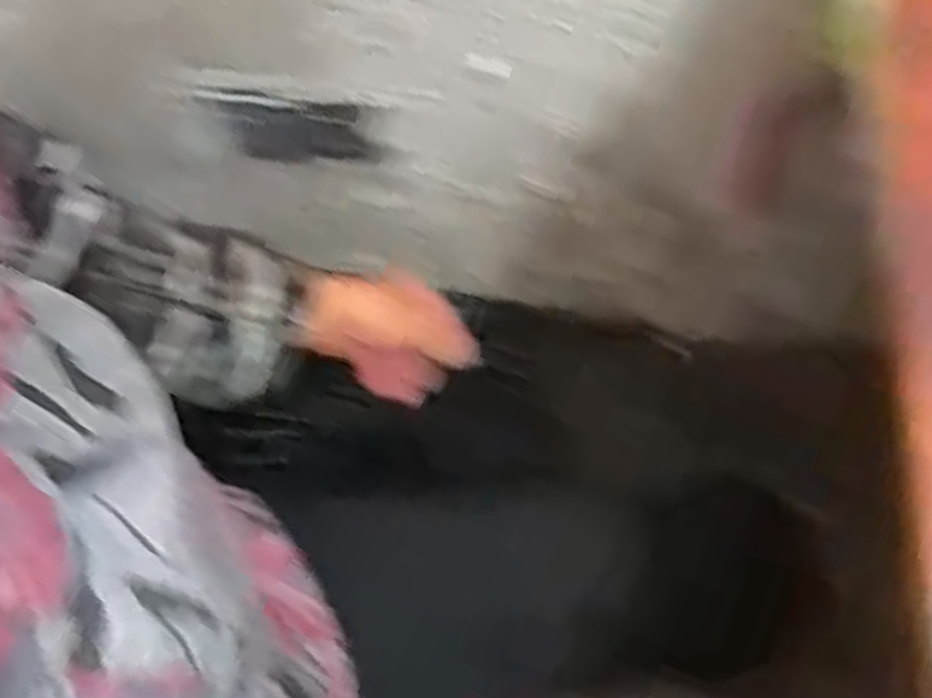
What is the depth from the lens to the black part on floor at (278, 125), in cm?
95.5
